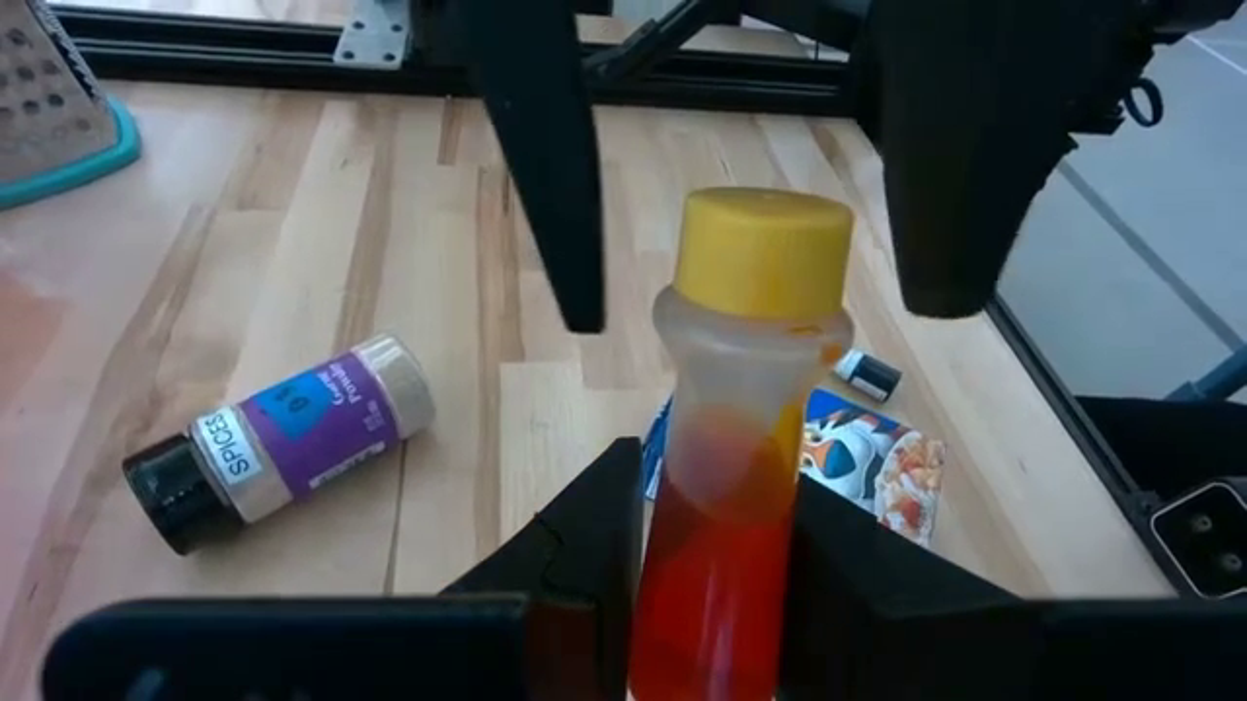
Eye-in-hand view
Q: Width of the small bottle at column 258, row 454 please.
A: 45 millimetres.
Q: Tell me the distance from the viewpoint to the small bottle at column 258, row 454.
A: 241 millimetres.
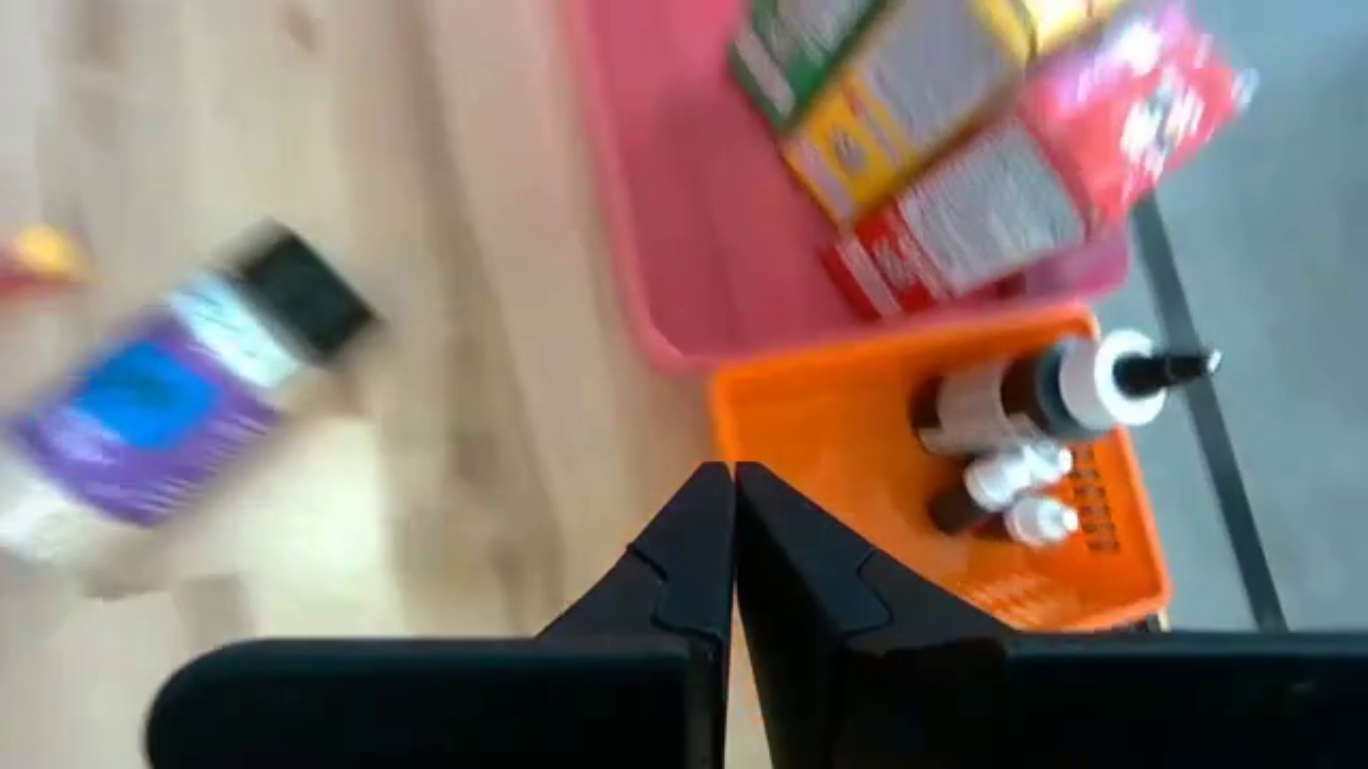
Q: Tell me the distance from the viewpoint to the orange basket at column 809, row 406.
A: 285 millimetres.
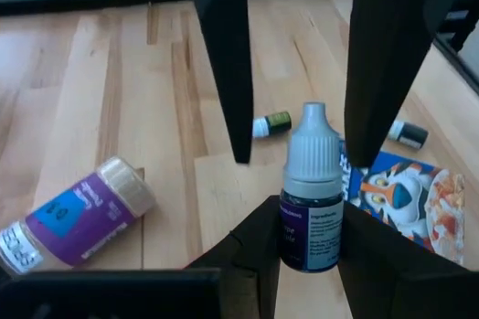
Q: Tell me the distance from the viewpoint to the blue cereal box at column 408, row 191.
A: 212 millimetres.
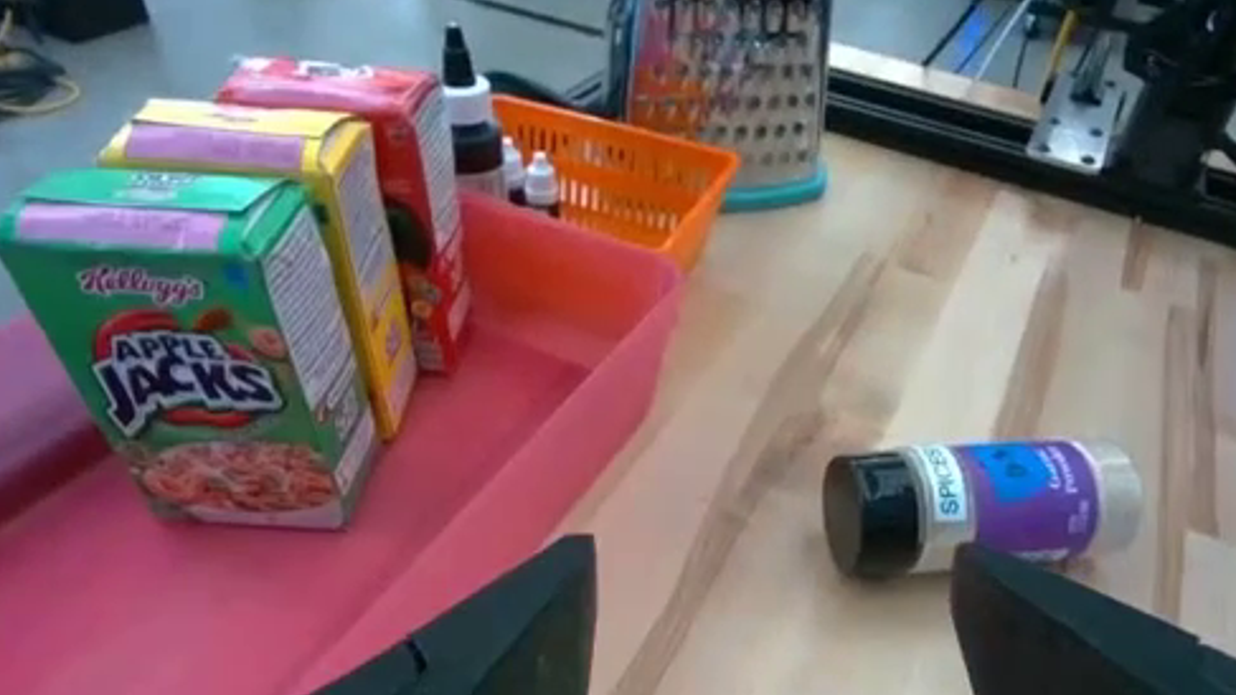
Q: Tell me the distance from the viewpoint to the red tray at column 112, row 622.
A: 273 millimetres.
